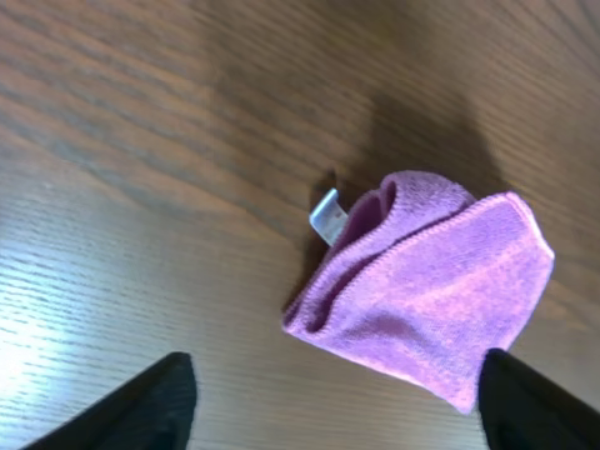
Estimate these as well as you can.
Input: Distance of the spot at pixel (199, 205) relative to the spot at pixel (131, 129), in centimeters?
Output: ~4.9 centimeters
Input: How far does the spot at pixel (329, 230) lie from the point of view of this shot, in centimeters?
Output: ~24.3 centimeters
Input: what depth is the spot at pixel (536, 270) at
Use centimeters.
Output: ~24.0 centimeters
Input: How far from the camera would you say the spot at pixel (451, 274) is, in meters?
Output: ~0.223 meters
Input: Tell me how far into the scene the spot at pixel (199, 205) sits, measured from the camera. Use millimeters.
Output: ~220 millimeters
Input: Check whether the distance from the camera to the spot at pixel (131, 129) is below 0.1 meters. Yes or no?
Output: no
